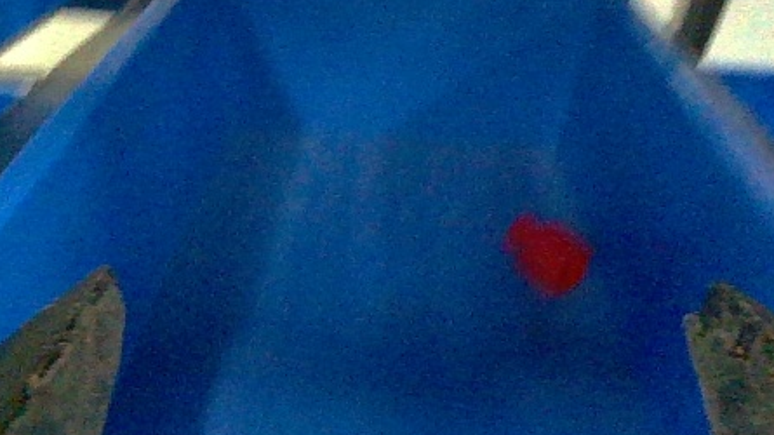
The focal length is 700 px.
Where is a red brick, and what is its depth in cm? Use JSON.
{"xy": [548, 254], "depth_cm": 49.2}
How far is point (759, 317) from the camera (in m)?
0.089
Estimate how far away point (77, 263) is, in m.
0.345
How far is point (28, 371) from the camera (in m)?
0.075
